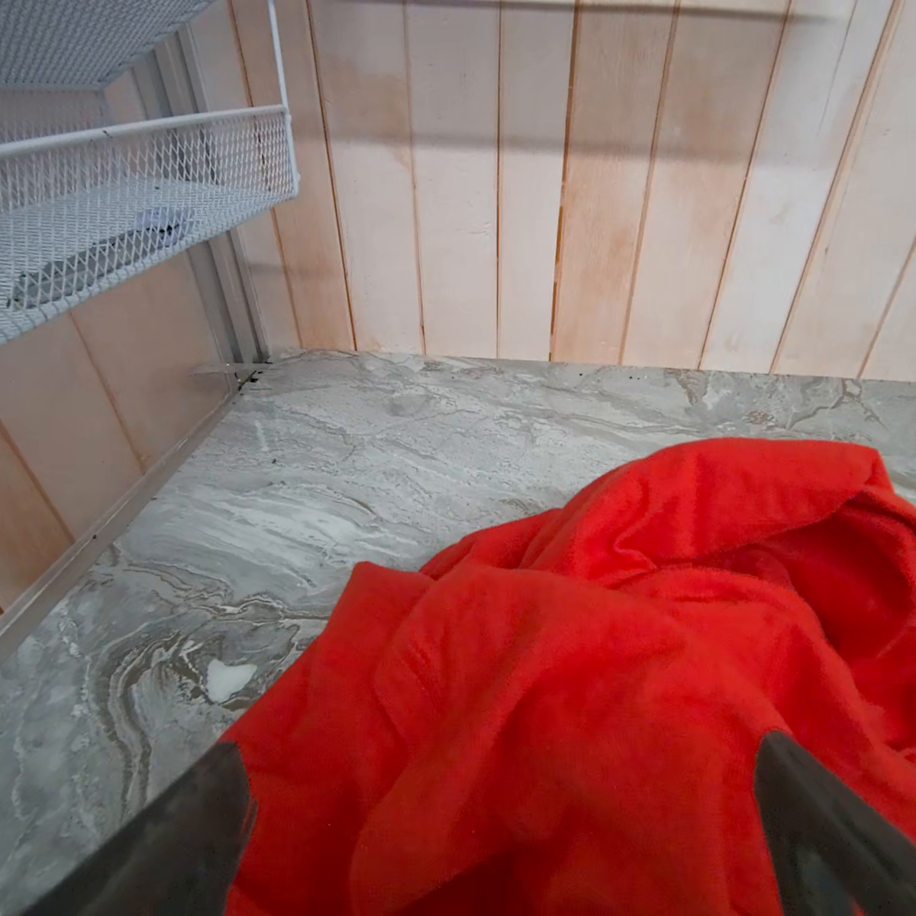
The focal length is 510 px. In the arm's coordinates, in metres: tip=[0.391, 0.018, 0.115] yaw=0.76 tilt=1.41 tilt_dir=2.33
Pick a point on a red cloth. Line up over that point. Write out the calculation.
Red cloth: at (501, 749)
Going straight down, the gripper lands at: (496, 895)
Offset right in the picture ≈ 0.002 m
Offset up in the picture ≈ 0.021 m
Picture right, in the arm's axes = (cos(yaw), sin(yaw)) = (cos(0.76), sin(0.76)) = (0.725, 0.689)
Picture up, in the arm's axes = (-sin(yaw), cos(yaw)) = (-0.689, 0.725)
Move = offset right · picture right + offset up · picture up = 0.002 · (0.725, 0.689) + 0.021 · (-0.689, 0.725) = (-0.013, 0.017) m
Target = tip + move = (0.391, 0.018) + (-0.013, 0.017) = (0.378, 0.035) m
Length of the move = √((-0.013)² + 0.017²) = 0.021 m
Lined up before moving (within 0.02 m)? 0.021 ≥ 0.02, so no
